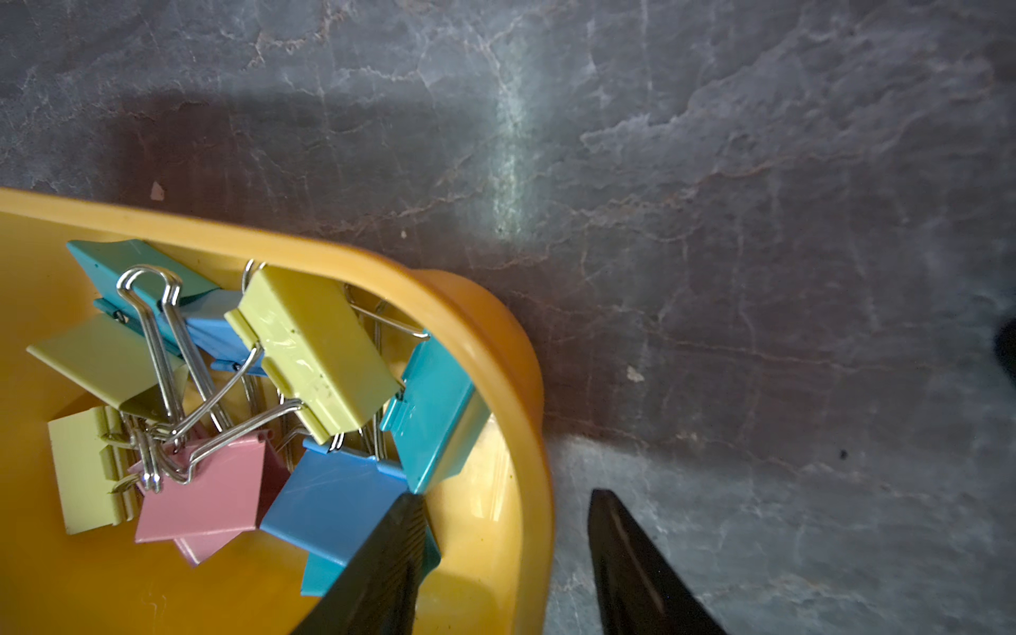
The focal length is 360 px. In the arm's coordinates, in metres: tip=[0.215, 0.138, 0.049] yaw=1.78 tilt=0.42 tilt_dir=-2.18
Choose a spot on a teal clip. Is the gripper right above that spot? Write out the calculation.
Teal clip: pixel (434, 417)
Going straight down, the gripper lands at: (535, 439)
Gap right in the picture ≈ -0.028 m
Gap up in the picture ≈ 0.016 m
Picture right, in the arm's axes = (cos(yaw), sin(yaw)) = (cos(1.78), sin(1.78)) = (-0.208, 0.978)
Picture up, in the arm's axes = (-sin(yaw), cos(yaw)) = (-0.978, -0.208)
Move = gap right × picture right + gap up × picture up = -0.028 × (-0.208, 0.978) + 0.016 × (-0.978, -0.208) = (-0.010, -0.031) m
Target = tip + move = (0.215, 0.138) + (-0.010, -0.031) = (0.205, 0.107) m
Distance to move = √((-0.010)² + (-0.031)²) = 0.033 m
Lined up (within 0.02 m)? 0.033 ≥ 0.02, so no
